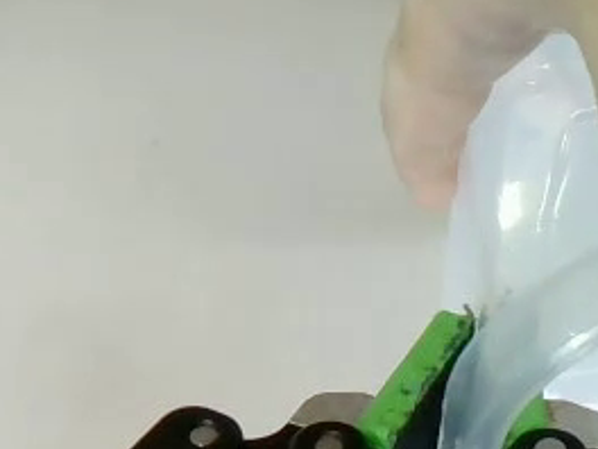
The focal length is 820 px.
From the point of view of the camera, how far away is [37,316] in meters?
0.433

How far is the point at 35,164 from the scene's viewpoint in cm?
36.4

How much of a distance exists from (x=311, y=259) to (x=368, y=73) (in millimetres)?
110

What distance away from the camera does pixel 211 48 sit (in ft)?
1.071

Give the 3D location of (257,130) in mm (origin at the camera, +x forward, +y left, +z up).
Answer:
(354, 19, 40)

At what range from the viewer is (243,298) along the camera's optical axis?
1.398 feet

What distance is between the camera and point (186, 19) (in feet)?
1.040

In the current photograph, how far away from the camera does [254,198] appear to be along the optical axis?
380 millimetres

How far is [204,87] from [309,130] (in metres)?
0.050

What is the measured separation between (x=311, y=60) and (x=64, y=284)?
183 millimetres

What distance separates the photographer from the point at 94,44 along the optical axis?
323 millimetres

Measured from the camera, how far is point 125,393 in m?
0.480

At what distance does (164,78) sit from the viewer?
33.5 cm

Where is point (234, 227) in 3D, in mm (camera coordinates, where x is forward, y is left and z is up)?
(392, 31, -2)

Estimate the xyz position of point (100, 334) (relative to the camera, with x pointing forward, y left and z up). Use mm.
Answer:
(444, 110, -61)
